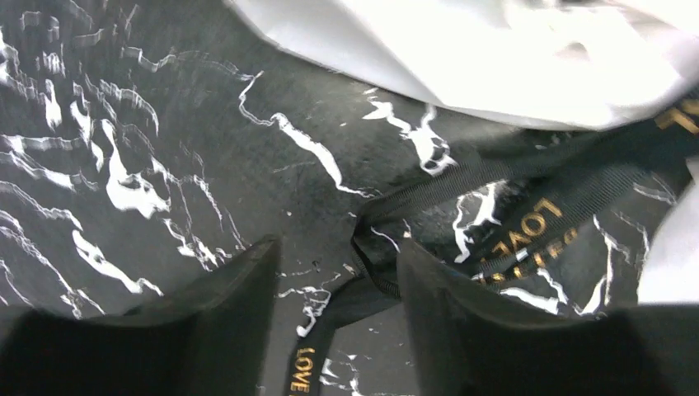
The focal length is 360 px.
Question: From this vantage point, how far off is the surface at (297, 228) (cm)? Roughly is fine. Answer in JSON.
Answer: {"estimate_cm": 20}

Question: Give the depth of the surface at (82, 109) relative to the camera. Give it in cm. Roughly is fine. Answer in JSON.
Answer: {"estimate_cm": 20}

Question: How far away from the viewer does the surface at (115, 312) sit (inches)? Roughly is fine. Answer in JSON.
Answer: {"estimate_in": 9}

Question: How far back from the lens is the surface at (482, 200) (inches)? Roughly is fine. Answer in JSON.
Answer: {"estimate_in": 7}

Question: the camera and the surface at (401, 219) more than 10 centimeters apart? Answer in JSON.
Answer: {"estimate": true}

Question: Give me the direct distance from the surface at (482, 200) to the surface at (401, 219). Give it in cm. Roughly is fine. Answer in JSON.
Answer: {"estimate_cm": 4}

